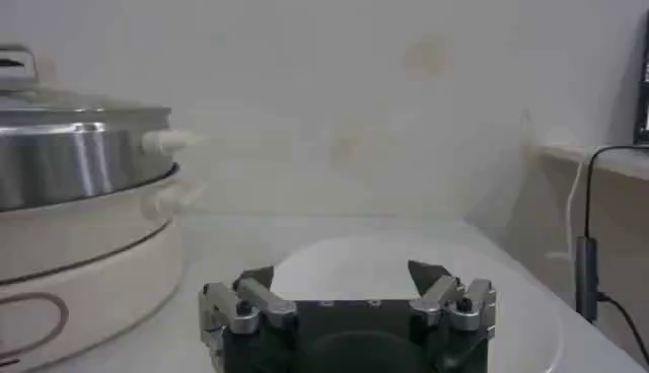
Comparing how far the steel pot at (71, 162) and the plate at (335, 264) are from the camera, the nearer is the steel pot.
Comparing how far the point at (164, 30) and the point at (105, 108) are from the camera, the nearer is the point at (105, 108).
Comparing how far the point at (443, 63) and the point at (230, 253) are from the camera, the nearer is the point at (230, 253).
Comparing how far the point at (249, 233) and the point at (35, 125) are from the camera, the nearer is the point at (35, 125).
